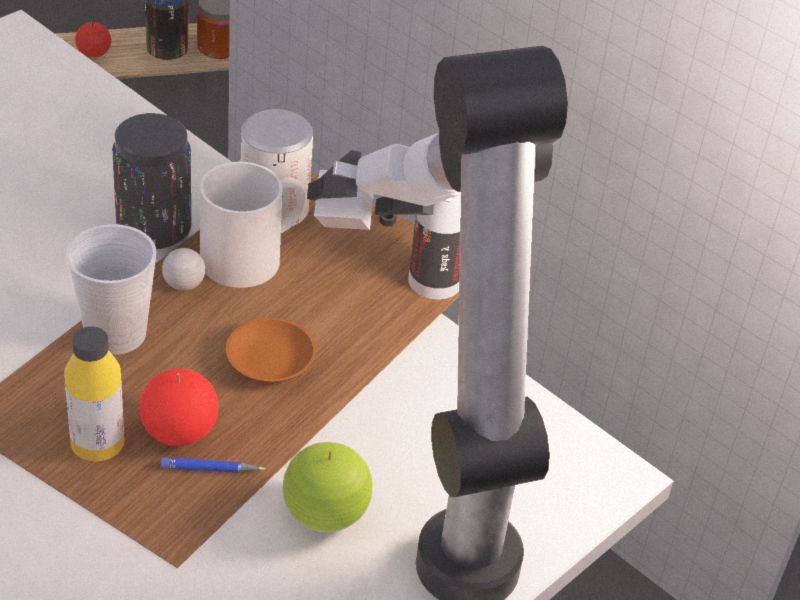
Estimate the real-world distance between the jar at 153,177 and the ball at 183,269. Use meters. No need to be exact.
0.1 meters
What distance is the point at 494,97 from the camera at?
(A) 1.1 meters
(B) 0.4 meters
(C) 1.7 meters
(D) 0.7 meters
A
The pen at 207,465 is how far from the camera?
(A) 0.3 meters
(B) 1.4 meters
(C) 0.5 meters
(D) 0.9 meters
B
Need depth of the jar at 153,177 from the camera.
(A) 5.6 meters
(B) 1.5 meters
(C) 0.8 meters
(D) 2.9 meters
B
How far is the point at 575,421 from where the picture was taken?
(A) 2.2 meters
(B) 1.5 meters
B
